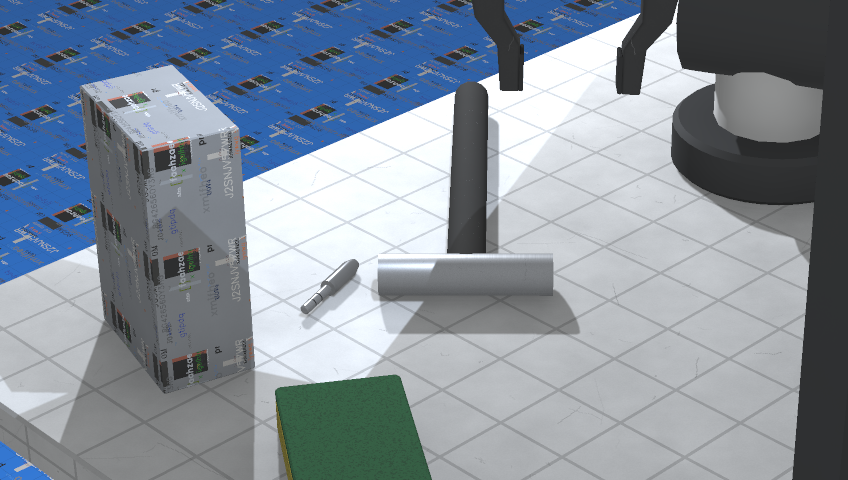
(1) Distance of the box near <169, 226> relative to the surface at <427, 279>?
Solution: 0.6ft
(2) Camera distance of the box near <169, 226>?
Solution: 4.0ft
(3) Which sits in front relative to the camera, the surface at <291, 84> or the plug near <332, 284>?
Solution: The plug near <332, 284>
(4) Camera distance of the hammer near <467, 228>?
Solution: 4.6ft
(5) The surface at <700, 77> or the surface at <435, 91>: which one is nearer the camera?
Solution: The surface at <700, 77>
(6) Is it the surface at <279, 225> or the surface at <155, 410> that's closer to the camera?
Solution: The surface at <155, 410>
